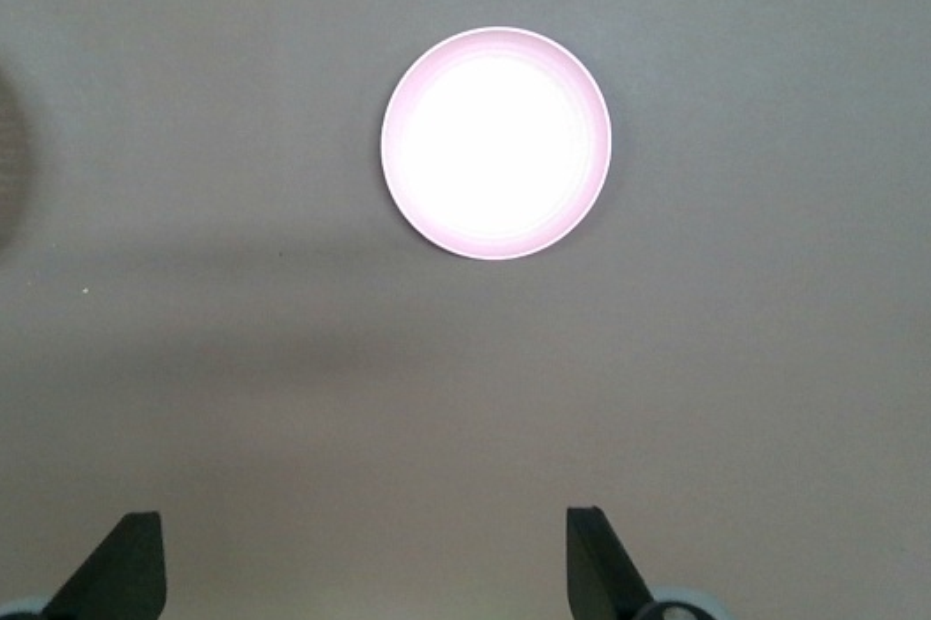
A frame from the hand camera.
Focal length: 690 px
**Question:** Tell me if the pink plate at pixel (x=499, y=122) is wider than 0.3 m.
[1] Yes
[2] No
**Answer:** 2

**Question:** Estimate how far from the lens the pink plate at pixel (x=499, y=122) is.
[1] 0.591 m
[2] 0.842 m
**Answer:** 1

